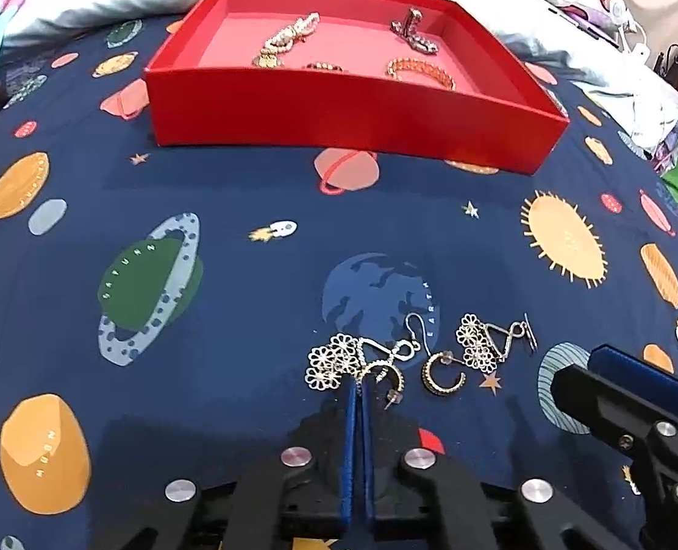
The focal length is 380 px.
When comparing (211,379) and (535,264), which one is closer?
(211,379)

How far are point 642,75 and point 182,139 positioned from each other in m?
0.826

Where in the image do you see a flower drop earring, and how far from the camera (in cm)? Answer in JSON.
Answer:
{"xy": [336, 360], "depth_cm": 14.0}

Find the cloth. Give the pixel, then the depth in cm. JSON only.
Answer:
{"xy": [176, 183], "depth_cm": 17.4}

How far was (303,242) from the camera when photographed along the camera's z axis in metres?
0.166

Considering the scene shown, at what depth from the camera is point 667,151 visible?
593 mm

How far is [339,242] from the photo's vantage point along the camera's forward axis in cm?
16.9

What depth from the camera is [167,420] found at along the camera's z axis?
11.7cm

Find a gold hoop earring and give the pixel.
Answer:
(389, 368)

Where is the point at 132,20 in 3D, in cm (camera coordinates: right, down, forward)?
(-22.8, -27.8, 29.2)

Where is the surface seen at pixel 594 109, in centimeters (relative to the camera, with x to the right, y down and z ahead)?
(31.4, -21.1, 35.5)

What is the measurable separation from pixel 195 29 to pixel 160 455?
0.849 feet

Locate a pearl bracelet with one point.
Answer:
[292, 37]

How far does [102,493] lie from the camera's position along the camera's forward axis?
0.316 feet

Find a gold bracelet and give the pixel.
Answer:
(420, 68)

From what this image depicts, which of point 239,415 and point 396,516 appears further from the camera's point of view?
point 239,415

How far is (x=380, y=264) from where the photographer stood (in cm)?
16.6

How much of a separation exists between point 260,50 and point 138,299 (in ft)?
0.667

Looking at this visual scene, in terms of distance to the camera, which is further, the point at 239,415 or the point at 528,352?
the point at 528,352

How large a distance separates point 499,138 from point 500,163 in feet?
0.073

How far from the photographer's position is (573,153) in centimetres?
26.3

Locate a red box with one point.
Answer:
(353,74)

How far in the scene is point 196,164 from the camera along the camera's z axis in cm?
18.3
